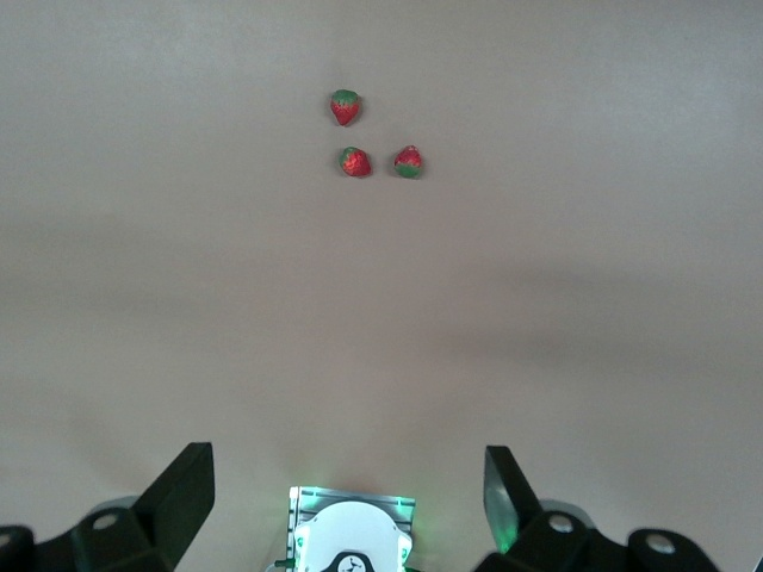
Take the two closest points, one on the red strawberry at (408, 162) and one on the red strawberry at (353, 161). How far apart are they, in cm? 2.9
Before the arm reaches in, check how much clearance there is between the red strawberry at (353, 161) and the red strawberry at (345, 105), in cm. 2.5
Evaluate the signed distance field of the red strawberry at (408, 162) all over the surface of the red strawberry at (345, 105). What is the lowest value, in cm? 6.7
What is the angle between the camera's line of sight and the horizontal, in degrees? 72
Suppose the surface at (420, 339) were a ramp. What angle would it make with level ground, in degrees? 0
